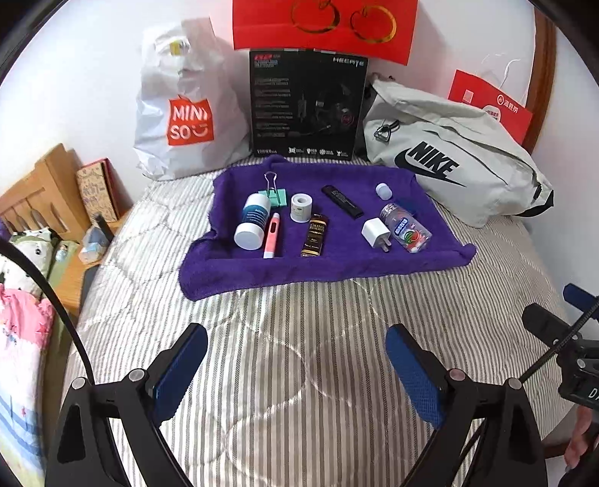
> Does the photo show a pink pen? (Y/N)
Y.
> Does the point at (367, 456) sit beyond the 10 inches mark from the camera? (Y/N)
N.
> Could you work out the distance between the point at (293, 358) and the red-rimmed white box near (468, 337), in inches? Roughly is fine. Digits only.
Red-rimmed white box not visible.
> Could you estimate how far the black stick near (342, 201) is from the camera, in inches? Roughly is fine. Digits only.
14
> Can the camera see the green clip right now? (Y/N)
Y.
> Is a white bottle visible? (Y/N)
Y.
